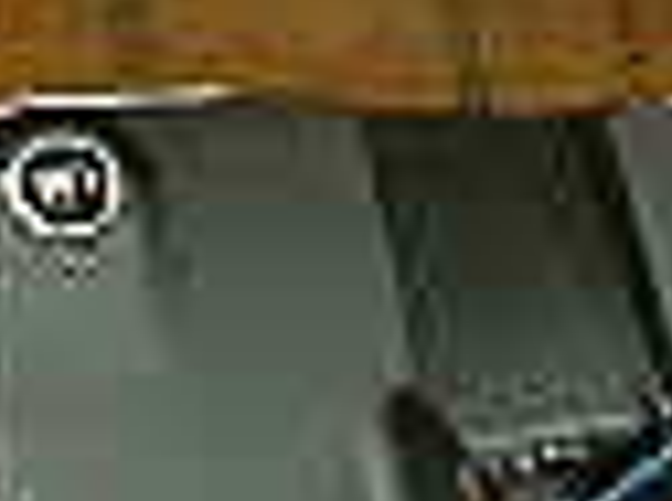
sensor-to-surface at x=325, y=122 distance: 59.0 cm
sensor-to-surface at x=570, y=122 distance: 70.6 cm
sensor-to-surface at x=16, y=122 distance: 53.4 cm
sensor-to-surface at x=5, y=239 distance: 51.3 cm
